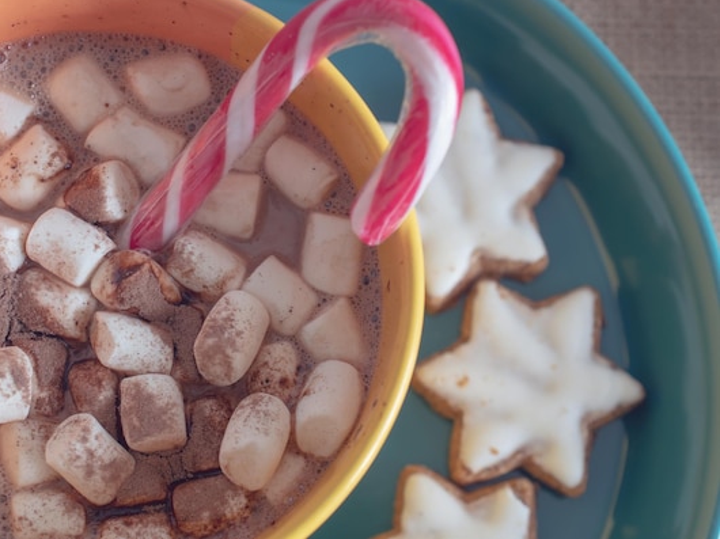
Please verify whether the lens is less than 10 centimetres from the white marshmallow seen at x=136, y=143. Answer in JSON. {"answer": false}
What's the distance to point x=564, y=444 from the camera position (centimetres)? Round it. Answer in JSON. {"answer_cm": 28}
The star-shaped cookie seen at x=525, y=386 and the white marshmallow seen at x=136, y=143: distance (centimetres)? Round it. Answer in JSON. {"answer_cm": 8}
What's the camera's distance to the red and white striped candy cane seen at x=288, y=72 (centimetres)? Round it. Answer in JSON. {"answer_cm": 23}
